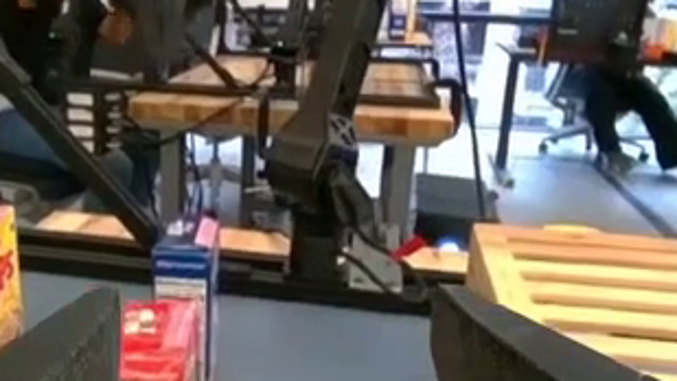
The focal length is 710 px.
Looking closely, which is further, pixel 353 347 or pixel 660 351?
pixel 353 347

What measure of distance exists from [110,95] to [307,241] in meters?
1.293

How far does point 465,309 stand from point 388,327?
577 mm

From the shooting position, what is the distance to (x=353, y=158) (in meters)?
0.681

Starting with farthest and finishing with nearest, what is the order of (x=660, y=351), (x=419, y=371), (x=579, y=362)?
(x=419, y=371) > (x=660, y=351) > (x=579, y=362)

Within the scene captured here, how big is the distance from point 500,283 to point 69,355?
30.2 centimetres

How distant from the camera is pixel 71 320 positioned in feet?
0.281

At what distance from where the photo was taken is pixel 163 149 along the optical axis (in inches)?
69.98

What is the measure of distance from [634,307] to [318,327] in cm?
34.9

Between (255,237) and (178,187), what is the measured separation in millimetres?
1003

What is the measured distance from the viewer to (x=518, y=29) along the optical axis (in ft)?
14.512

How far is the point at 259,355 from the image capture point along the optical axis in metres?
0.596

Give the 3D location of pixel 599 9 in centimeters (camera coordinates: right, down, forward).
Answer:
(135.2, -95.6, 398.3)

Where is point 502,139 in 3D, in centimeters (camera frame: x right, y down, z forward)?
(95.2, -30.6, 440.6)

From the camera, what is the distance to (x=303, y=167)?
0.654 meters

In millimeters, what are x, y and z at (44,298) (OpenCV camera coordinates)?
(-288, 107, 656)

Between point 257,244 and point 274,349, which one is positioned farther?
point 257,244

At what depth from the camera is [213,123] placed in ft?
5.677

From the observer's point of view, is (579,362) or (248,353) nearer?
(579,362)

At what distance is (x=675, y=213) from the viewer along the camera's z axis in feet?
12.346

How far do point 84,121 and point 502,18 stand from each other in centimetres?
316.3

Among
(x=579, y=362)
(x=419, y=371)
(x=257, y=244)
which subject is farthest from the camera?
(x=257, y=244)

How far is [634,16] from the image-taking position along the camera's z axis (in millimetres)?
3965
